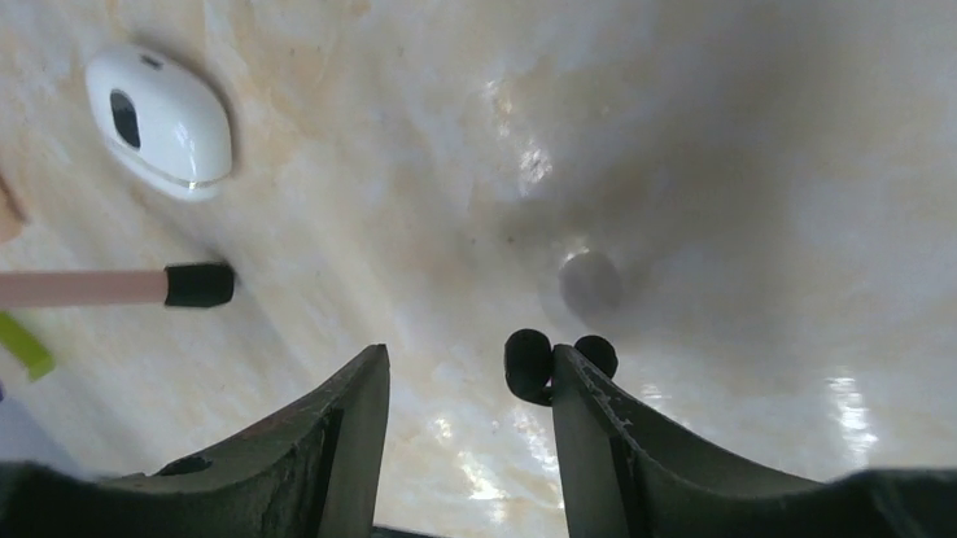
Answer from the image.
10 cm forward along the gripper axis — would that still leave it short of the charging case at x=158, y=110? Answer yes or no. No.
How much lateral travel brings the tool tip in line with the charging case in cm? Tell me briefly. Roughly 10 cm left.
